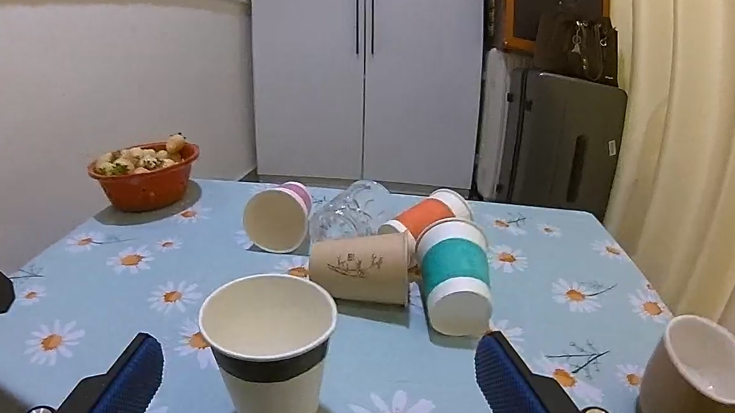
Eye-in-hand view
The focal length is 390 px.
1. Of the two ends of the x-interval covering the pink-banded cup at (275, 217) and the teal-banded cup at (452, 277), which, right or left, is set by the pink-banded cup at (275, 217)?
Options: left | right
left
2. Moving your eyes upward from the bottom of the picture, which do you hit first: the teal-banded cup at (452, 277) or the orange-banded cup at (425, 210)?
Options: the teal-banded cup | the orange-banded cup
the teal-banded cup
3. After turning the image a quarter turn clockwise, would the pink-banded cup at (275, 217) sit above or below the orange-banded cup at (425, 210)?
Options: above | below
above
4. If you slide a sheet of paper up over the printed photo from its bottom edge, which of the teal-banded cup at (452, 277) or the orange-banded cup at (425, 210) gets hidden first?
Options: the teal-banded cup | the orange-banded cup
the teal-banded cup
